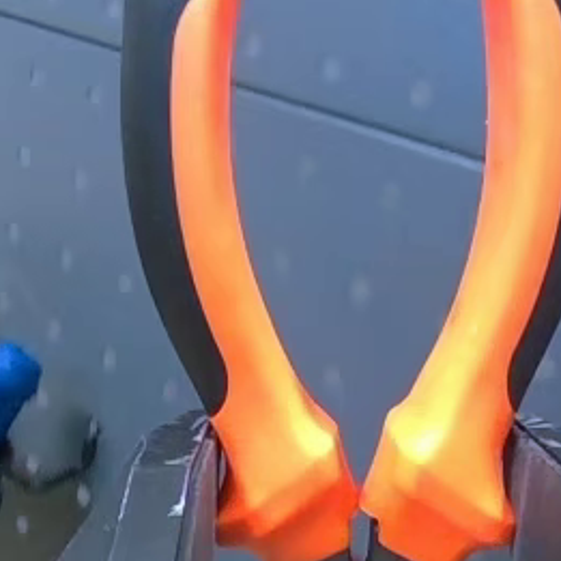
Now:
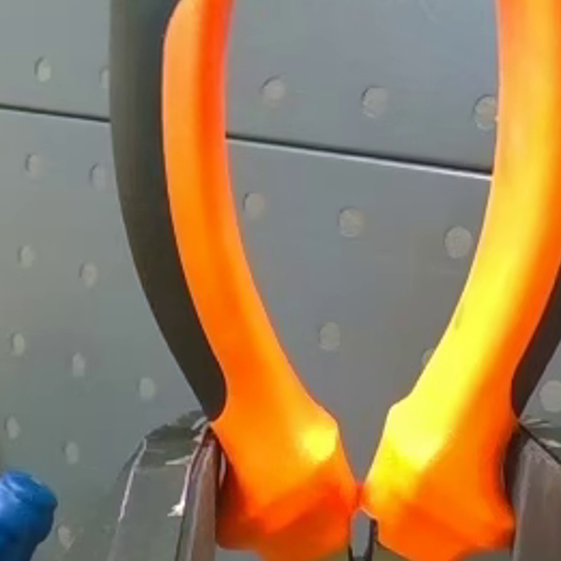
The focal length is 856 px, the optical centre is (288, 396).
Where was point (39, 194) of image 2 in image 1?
[40, 102]
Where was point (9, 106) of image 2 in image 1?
[18, 17]
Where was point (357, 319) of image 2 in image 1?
[301, 247]
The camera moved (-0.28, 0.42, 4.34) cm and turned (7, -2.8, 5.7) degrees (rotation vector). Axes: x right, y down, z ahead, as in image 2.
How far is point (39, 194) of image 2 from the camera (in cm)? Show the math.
Same point in image 1: (40, 102)
Lens distortion: small
With the camera's turn undone = (40, 102) rotated by (-7, 2.8, -5.7) degrees = (70, 240)
Disparity in y = 240 − 194 = 46 px
Pixels from centre = 240 − 396 = -156 px
Depth = (focal length × move down − pixels from centre × move ahead) / disparity = (856 × 0.42 − (-156) × 4.34) / 46 = (359.52 − (-677.04)) / 46 = 1036.56 / 46 = 22.5 cm
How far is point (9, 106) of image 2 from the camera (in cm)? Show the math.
Same point in image 1: (18, 17)
Lens distortion: small
With the camera's turn undone = (18, 17) rotated by (-7, 2.8, -5.7) degrees = (45, 165)
Disparity in y = 165 − 106 = 59 px
Pixels from centre = 165 − 396 = -231 px
Depth = (focal length × move down − pixels from centre × move ahead) / disparity = (856 × 0.42 − (-231) × 4.34) / 59 = (359.52 − (-1002.54)) / 59 = 1362.06 / 59 = 23.1 cm
